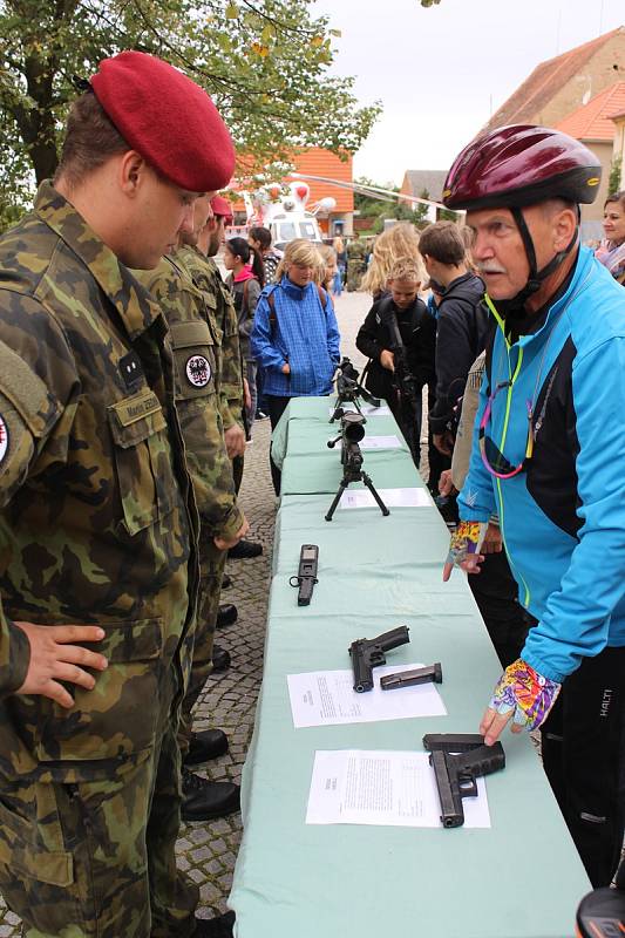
- 0.4 m of clearance, enough for the black pistol near (460, 769)? (Y/N)
- Y.
- Would you mind estimating how wide the colorful patterned glove near (524, 694) is? [m]
- 0.09 m.
- What does the printed white paper near (384, 792) measure lengthwise? [m]
- 0.28 m.
- Please tell me the depth of the eyeglasses near (491, 447) as seen from the camera. [m]
- 1.94 m.
- What does the eyeglasses near (491, 447) measure lengthwise? [m]
- 0.17 m.
- Determine the distance from the camouflage trousers near (202, 632) to the eyeglasses near (491, 447). [m]
- 0.95 m.
